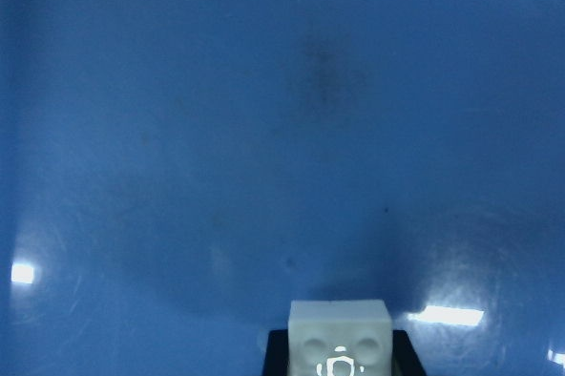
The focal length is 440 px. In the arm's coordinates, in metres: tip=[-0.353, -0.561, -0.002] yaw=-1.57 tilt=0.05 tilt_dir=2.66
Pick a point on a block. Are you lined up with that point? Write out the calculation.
Block: pixel (340, 340)
Spot straight below the gripper: (342, 351)
Offset right in the image ≈ -0.002 m
Offset up in the image ≈ 0.015 m
Image right, in the arm's axes = (cos(yaw), sin(yaw)) = (cos(-1.57), sin(-1.57)) = (0.001, -1.000)
Image up, in the arm's axes = (-sin(yaw), cos(yaw)) = (1.000, 0.001)
Move = offset right × image right + offset up × image up = -0.002 × (0.001, -1.000) + 0.015 × (1.000, 0.001) = (0.015, 0.002) m
Goal = tip + move = (-0.353, -0.561) + (0.015, 0.002) = (-0.338, -0.559) m
Length of the move = √(0.015² + 0.002²) = 0.015 m
Lined up (within 0.02 m)? 0.015 < 0.02, so yes
